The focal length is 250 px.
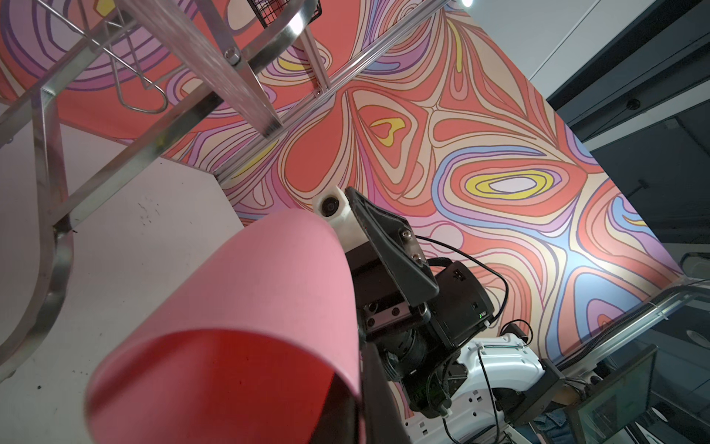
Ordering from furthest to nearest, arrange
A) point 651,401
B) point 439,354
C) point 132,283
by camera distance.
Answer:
1. point 651,401
2. point 132,283
3. point 439,354

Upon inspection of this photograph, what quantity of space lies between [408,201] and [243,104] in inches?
26.24

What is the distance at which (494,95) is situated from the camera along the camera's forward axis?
0.739 metres

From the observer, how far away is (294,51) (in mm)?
650

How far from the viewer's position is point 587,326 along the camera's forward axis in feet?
2.248

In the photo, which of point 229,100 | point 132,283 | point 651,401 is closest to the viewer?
point 229,100

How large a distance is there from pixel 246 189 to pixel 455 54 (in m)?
0.784

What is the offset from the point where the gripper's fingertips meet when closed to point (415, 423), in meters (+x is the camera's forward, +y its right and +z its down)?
(0.325, 0.100, 0.273)

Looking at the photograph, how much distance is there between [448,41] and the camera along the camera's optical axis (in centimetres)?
77.6

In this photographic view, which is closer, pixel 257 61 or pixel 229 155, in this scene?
pixel 257 61

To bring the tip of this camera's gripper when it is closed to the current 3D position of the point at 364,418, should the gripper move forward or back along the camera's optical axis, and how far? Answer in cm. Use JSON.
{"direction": "back", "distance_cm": 3.2}

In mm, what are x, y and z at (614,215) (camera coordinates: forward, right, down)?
(682, 709, -6)

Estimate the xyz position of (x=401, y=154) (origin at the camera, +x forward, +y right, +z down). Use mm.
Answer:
(763, 136, -182)

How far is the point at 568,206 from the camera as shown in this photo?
2.276ft

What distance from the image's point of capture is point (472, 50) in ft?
2.498

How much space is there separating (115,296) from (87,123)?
0.359 m

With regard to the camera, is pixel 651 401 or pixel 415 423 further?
pixel 651 401

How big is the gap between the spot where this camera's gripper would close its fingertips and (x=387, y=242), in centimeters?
6.4

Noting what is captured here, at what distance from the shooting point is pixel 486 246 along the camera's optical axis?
71.3cm

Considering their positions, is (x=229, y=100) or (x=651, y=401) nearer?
(x=229, y=100)

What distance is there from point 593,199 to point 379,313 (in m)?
0.821

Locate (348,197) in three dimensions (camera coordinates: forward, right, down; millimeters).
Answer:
(138, -4, -11)

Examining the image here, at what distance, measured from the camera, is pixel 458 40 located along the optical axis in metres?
0.772

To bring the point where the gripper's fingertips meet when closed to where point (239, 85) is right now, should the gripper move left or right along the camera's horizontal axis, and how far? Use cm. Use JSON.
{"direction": "left", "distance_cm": 5.1}

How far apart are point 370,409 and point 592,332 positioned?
0.933 meters

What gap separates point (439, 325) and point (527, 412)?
0.299 metres

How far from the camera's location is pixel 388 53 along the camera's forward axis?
2.635 feet
